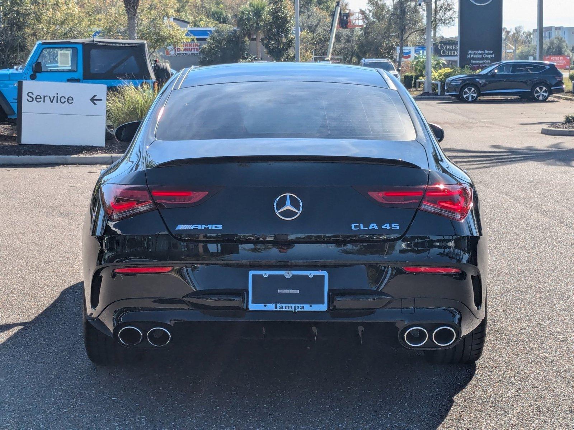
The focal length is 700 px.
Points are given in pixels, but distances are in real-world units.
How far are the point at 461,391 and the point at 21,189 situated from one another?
7.55 metres

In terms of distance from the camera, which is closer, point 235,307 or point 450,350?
point 235,307

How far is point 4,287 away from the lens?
5.14 metres

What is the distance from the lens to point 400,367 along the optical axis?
3707 millimetres

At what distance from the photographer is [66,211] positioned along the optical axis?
7.91 metres

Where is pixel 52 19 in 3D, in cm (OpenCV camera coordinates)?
(-838, -698, 2509)

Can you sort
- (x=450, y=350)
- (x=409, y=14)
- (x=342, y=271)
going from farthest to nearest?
(x=409, y=14), (x=450, y=350), (x=342, y=271)

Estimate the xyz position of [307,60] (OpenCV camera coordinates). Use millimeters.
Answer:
(1740, -12802, 58281)

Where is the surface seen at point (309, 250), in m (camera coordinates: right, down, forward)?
(0.09, 0.15, 2.95)

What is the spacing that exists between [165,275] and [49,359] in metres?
1.24

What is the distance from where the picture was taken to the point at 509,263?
5.70m

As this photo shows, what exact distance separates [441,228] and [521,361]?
121cm

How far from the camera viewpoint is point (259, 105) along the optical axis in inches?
148

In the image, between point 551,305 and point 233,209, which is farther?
point 551,305

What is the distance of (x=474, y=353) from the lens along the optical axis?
3.56 metres

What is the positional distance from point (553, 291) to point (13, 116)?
1277 cm

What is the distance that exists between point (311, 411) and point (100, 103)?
1030 cm

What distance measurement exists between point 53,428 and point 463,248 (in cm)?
193

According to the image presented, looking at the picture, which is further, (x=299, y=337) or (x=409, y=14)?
(x=409, y=14)

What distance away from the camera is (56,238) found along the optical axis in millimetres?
6598

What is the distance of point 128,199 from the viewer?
3.03m

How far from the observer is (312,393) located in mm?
3385

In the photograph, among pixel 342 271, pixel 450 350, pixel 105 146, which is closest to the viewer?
pixel 342 271
